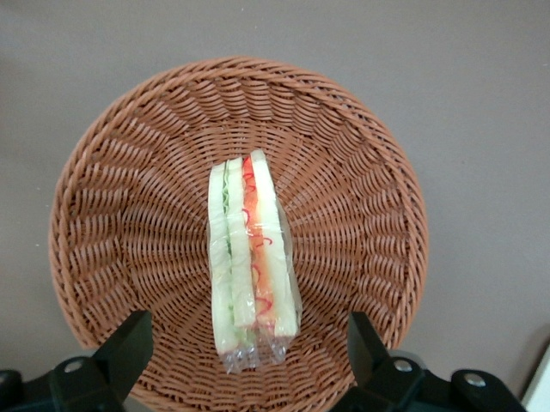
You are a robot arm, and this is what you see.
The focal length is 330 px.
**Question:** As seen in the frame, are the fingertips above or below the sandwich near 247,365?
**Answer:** Above.

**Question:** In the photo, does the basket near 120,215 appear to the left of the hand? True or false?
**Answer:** True.

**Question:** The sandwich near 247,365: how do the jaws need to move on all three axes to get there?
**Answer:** Left 0.5 cm; down 4.6 cm; forward 2.9 cm.

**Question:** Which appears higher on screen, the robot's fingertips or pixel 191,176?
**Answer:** Pixel 191,176.

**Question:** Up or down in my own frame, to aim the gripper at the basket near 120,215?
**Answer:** Up.

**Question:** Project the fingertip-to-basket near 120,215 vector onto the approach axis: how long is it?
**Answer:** 13.7 cm.

